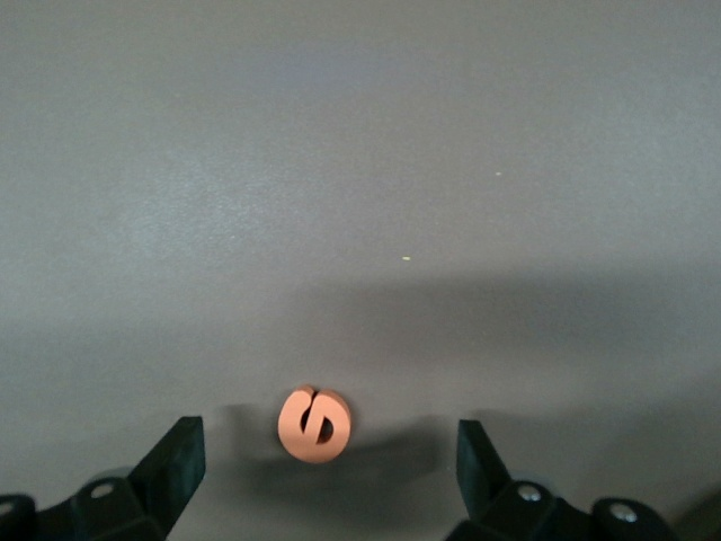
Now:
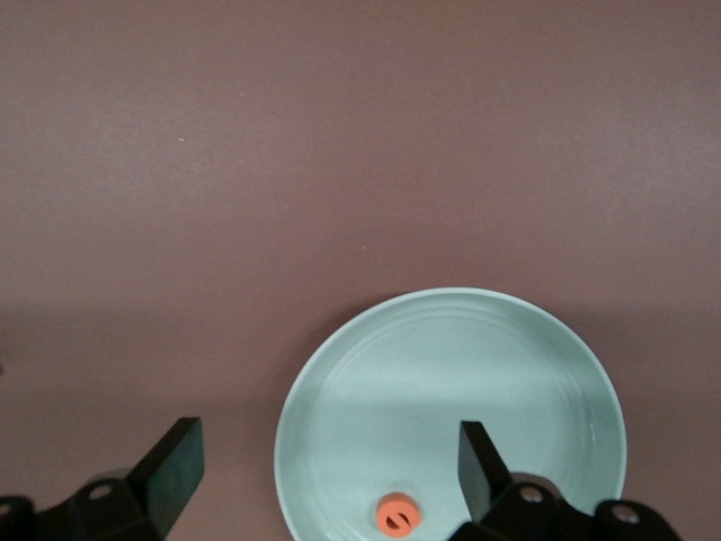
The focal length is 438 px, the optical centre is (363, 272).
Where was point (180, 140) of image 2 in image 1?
[406, 257]
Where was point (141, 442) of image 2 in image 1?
out of view
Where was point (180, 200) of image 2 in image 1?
[415, 352]
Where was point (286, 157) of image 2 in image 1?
[582, 263]
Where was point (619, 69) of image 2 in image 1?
out of view
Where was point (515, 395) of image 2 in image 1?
out of view
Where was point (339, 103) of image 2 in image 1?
[662, 164]
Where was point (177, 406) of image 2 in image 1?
out of view
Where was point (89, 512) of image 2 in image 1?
on the gripper
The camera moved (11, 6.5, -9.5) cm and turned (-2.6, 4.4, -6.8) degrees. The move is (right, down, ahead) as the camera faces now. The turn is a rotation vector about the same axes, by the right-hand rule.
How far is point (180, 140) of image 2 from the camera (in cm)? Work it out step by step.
Match in image 1: (406, 257)
Lens distortion: small
With the camera's turn undone = (406, 257) rotated by (2.6, -4.4, 6.8) degrees = (375, 240)
Parallax in x = 375 − 180 = 195 px
Pixels from centre = 375 − 363 = 12 px
Depth = (focal length × move right − pixels from centre × move ahead) ÷ parallax = (438 × 11 − 12 × (-9.5)) ÷ 195 = (4818 − (-114)) ÷ 195 = 4932 ÷ 195 = 25.3 cm
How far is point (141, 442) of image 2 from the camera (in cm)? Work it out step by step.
Match in image 1: out of view, so can't triangulate
Estimated depth ≈ 26.5 cm
